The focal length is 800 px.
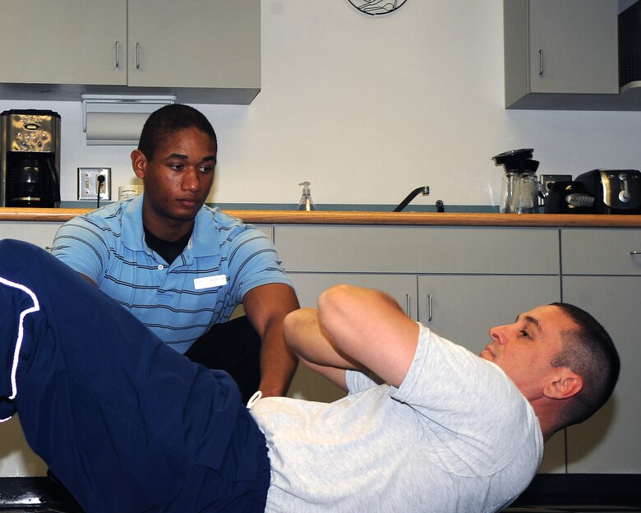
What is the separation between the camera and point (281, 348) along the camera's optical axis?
75.1 inches

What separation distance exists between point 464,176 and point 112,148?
168 centimetres

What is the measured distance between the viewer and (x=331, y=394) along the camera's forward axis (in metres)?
3.09

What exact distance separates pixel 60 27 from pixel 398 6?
61.9 inches

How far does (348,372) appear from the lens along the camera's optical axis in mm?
1566

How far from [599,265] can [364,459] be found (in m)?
2.23

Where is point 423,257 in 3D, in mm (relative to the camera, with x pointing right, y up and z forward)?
(409, -5, 3160)

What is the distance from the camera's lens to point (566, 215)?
3227 mm

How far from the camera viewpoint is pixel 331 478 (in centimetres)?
129

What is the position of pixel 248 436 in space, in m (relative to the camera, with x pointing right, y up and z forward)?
(-0.12, -0.30, 1.34)

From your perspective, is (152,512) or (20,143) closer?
(152,512)

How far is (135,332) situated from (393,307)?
0.43 metres

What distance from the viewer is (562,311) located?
56.7 inches

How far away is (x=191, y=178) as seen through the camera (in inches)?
86.4

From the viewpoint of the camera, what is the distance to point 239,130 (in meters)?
3.75

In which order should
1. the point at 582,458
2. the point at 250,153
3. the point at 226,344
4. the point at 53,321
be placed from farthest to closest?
the point at 250,153 → the point at 582,458 → the point at 226,344 → the point at 53,321

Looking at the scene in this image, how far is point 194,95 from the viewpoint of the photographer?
359 cm

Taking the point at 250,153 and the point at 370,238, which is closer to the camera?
the point at 370,238

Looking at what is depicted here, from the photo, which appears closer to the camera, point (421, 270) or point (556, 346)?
point (556, 346)

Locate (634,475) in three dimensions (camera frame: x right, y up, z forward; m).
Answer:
(1.24, -0.86, 3.15)

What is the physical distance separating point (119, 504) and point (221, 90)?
8.09 ft

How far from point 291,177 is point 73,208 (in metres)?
1.01

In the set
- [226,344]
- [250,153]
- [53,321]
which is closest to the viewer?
[53,321]
